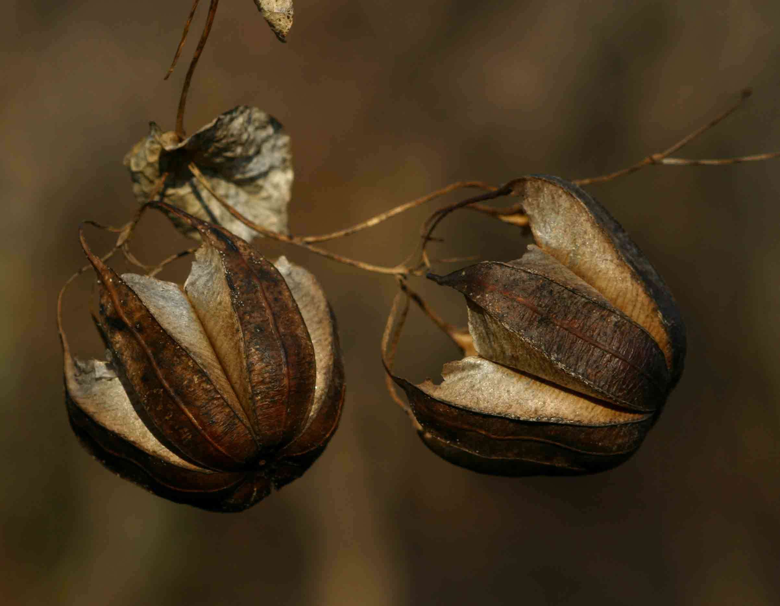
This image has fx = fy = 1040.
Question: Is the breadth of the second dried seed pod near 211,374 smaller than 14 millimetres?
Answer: no

